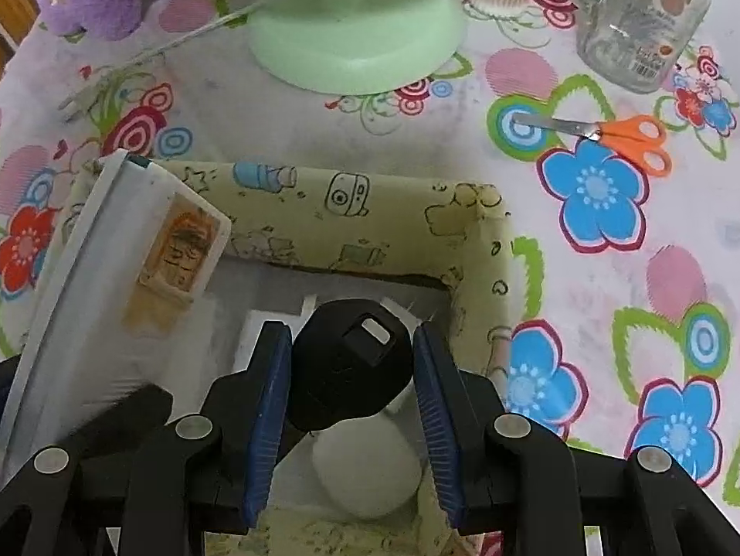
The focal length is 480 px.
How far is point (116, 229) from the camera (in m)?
0.099
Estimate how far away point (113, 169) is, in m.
0.104
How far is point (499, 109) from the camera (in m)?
0.318
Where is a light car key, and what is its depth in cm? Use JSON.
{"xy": [350, 365], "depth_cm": 11.8}
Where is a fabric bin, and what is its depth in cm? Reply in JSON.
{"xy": [354, 197], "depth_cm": 18.8}
